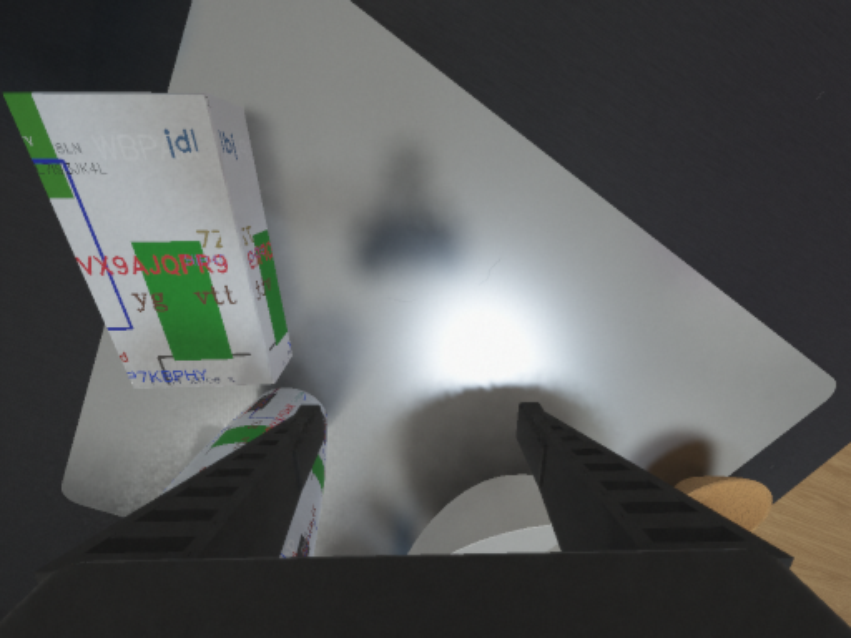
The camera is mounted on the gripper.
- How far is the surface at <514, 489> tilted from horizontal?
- 57°
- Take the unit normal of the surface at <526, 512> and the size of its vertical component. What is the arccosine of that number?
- 77°
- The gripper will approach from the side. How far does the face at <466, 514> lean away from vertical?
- 25°
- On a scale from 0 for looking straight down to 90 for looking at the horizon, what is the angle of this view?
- 24°
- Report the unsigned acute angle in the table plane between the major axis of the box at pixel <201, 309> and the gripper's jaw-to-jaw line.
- 90°
